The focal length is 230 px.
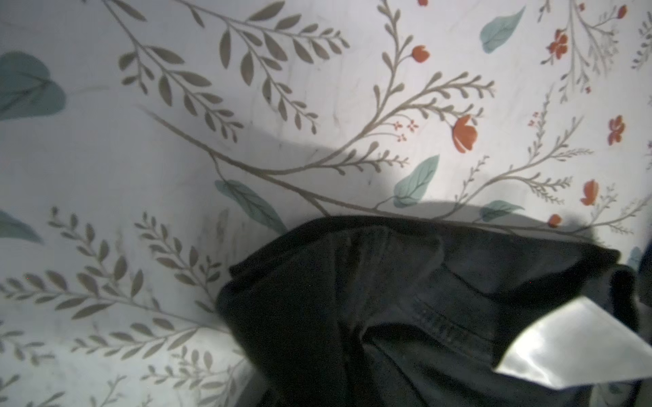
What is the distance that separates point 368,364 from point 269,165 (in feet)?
0.253

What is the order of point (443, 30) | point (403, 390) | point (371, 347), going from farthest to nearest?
point (443, 30) → point (371, 347) → point (403, 390)

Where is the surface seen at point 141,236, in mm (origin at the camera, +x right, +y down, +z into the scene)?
(-69, 11, 85)

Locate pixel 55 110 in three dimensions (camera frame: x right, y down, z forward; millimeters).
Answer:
(-88, -28, 74)

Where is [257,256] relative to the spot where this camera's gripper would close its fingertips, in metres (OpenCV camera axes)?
(-0.028, -0.030, 0.002)

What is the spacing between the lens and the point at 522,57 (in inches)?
4.68

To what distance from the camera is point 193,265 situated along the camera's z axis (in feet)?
0.297

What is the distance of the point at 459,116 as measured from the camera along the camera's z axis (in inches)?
4.46

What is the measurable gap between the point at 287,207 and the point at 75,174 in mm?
73

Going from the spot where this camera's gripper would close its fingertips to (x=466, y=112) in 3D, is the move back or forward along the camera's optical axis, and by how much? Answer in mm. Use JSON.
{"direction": "forward", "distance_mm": 20}

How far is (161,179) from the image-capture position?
3.32 inches

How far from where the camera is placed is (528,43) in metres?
0.118

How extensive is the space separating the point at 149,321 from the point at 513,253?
7.05 inches

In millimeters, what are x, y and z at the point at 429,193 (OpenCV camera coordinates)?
(51, -5, 114)

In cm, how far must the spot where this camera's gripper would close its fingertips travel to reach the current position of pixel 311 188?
5.7

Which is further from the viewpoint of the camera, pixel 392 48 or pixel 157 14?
pixel 392 48

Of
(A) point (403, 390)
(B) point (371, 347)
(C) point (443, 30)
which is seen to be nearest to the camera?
(A) point (403, 390)

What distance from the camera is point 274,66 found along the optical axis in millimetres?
89

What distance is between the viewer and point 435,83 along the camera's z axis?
10.8 cm

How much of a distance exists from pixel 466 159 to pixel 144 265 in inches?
5.94

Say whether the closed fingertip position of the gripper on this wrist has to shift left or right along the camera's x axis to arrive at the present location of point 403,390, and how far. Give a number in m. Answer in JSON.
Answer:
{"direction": "right", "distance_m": 0.022}

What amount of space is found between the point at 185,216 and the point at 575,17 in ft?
0.713

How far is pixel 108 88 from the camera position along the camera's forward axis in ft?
0.253

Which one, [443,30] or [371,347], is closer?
[371,347]

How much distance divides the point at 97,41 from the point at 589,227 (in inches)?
10.46

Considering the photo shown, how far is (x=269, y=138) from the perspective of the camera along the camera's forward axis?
0.302ft
